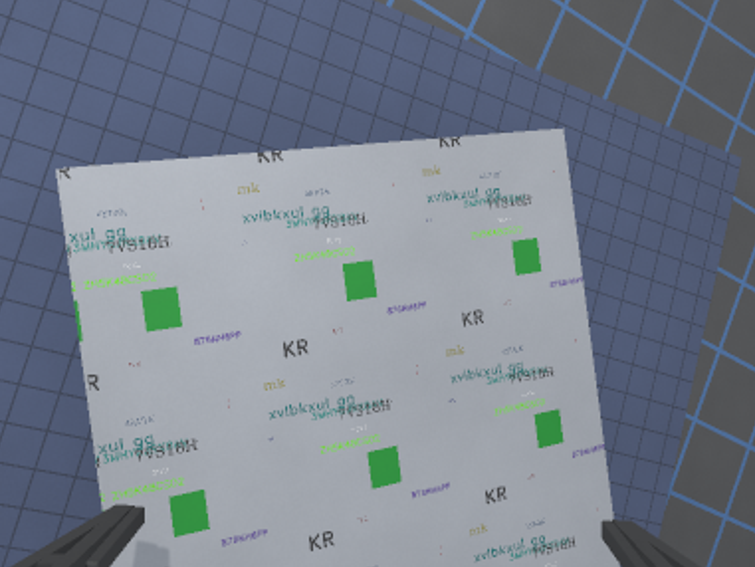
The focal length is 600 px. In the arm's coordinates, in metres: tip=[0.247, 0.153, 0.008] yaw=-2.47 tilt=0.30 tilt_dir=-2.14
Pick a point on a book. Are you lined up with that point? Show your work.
Book: at (351, 441)
Going straight down, the gripper lands at: (344, 482)
Offset right in the image ≈ 0.002 m
Offset up in the image ≈ 0.012 m
Image right, in the arm's axes = (cos(yaw), sin(yaw)) = (cos(-2.47), sin(-2.47)) = (-0.783, -0.622)
Image up, in the arm's axes = (-sin(yaw), cos(yaw)) = (0.622, -0.783)
Move = offset right * image right + offset up * image up = 0.002 * (-0.783, -0.622) + 0.012 * (0.622, -0.783) = (0.006, -0.011) m
Goal = tip + move = (0.247, 0.153) + (0.006, -0.011) = (0.253, 0.142) m
Length of the move = sqrt(0.006^2 + (-0.011)^2) = 0.013 m
Lined up (within 0.02 m)? 0.013 < 0.02, so yes
